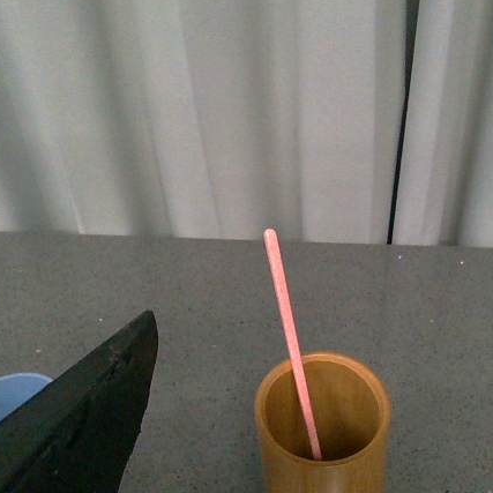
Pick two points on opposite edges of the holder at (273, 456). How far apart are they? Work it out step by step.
Physical size ≈ 7.6 cm
Opposite edges: (256, 422), (389, 422)
Size in the image = 389 − 256 = 133 px
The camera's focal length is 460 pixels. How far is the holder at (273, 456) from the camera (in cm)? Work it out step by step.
Depth = focal length × physical size ÷ size in the image = 460 × 7.6 ÷ 133 = 26.3 cm
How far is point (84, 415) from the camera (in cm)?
7.2
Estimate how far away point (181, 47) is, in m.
0.519
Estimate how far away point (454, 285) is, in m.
0.570
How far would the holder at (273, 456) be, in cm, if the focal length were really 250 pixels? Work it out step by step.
Depth = focal length × physical size ÷ size in the image = 250 × 7.6 ÷ 133 = 14.3 cm
